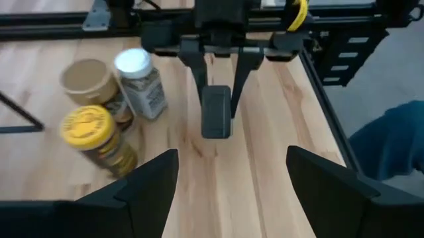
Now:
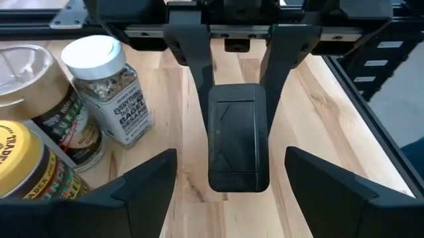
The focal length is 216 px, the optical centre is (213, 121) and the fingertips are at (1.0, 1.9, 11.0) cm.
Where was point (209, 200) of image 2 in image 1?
[205, 156]
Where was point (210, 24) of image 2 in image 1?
[204, 45]
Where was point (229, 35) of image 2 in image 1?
[216, 52]
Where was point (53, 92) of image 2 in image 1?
[111, 88]
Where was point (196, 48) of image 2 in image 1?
[196, 63]
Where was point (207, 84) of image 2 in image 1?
[202, 84]
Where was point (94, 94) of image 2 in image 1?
[134, 86]
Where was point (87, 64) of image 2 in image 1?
[131, 69]
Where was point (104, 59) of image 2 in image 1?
[141, 66]
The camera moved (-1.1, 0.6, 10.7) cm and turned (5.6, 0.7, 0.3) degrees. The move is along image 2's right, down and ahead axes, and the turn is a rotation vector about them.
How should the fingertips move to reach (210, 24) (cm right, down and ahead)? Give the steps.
Same point in image 1: (204, 45)
Lens distortion: small
With the camera's turn undone = (204, 45) rotated by (-5.6, -0.7, -0.3) degrees = (201, 68)
Disparity in y = 68 − 24 = 44 px
Pixels from centre = 68 − 121 = -53 px
Depth = (focal length × move down − pixels from centre × move ahead) / disparity = (216 × 0.6 − (-53) × 10.7) / 44 = (129.6 − (-567.1)) / 44 = 696.7 / 44 = 15.8 cm
Right of the camera = (x − centre x) × depth / focal length = (210 − 213) × 15.8 / 216 = -0.2 cm
Down from the camera = (y − centre y) × depth / focal length = (24 − 121) × 15.8 / 216 = -7.1 cm
Offset = (right, down, depth) − fingertips = (-0.2, -7.1, 15.8) − (1.0, 1.9, 11.0) = (-1.2, -9.0, 4.8) cm
Would the fingertips close on that exact spot? no
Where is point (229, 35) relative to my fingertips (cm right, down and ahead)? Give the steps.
Same point in image 1: (216, 52)
Lens distortion: small
With the camera's turn undone = (216, 52) rotated by (-5.6, -0.7, -0.3) degrees = (213, 75)
Disparity in y = 75 − 35 = 40 px
Pixels from centre = 75 − 121 = -46 px
Depth = (focal length × move down − pixels from centre × move ahead) / disparity = (216 × 0.6 − (-46) × 10.7) / 40 = (129.6 − (-492.2)) / 40 = 621.8 / 40 = 15.5 cm
Right of the camera = (x − centre x) × depth / focal length = (229 − 213) × 15.5 / 216 = 1.1 cm
Down from the camera = (y − centre y) × depth / focal length = (35 − 121) × 15.5 / 216 = -6.2 cm
Offset = (right, down, depth) − fingertips = (1.1, -6.2, 15.5) − (1.0, 1.9, 11.0) = (0.1, -8.1, 4.5) cm
Would the fingertips close on that exact spot? no
